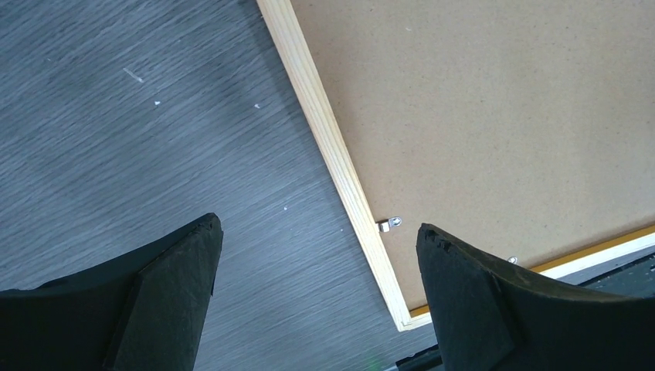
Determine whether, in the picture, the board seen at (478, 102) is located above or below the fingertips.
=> above
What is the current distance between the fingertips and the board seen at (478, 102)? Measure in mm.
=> 137
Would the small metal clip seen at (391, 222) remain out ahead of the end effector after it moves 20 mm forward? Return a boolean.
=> true
